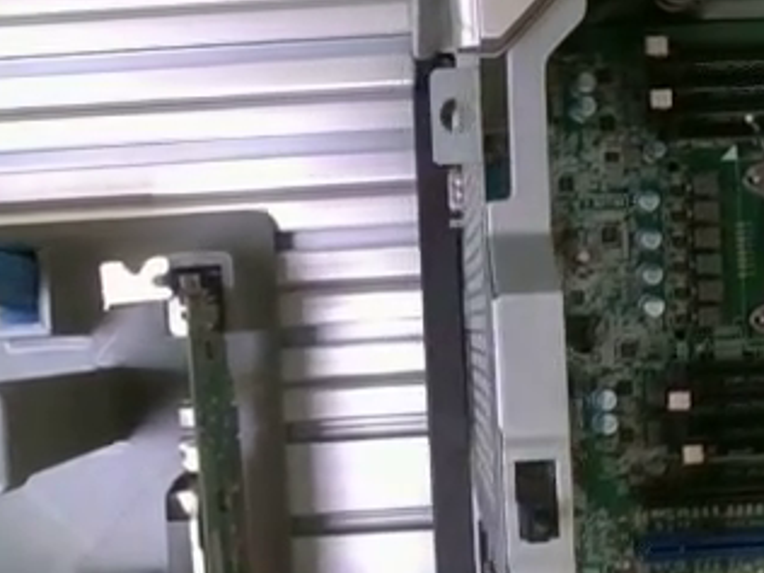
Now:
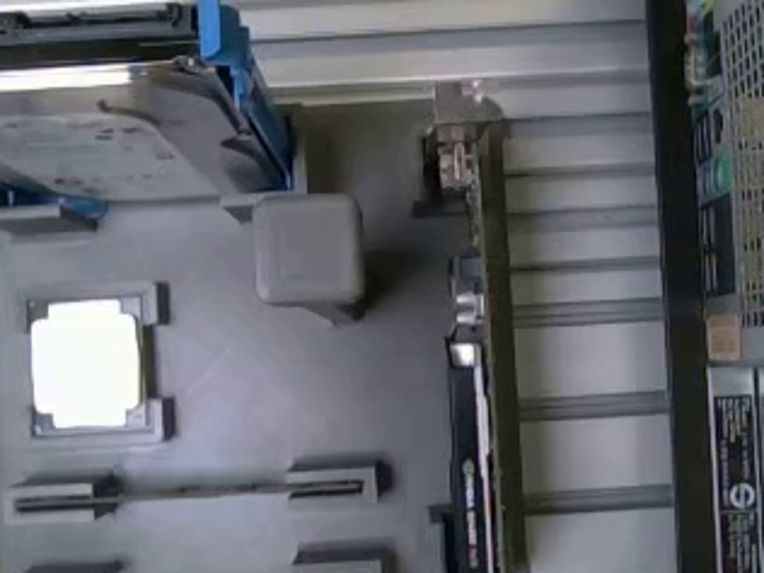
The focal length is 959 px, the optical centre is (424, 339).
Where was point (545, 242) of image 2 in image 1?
[324, 356]
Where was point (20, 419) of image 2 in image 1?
out of view
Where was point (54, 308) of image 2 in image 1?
out of view
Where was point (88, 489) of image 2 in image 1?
out of view
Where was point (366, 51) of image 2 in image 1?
[139, 163]
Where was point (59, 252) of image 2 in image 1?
out of view
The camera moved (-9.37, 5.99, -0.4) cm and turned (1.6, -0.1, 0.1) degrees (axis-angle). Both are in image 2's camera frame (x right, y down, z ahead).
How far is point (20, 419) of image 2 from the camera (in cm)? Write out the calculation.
Match in image 1: out of view, so can't triangulate
Depth by eye: about 38.8 cm
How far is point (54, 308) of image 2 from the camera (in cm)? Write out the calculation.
Match in image 1: out of view, so can't triangulate
Depth by eye: about 37.8 cm
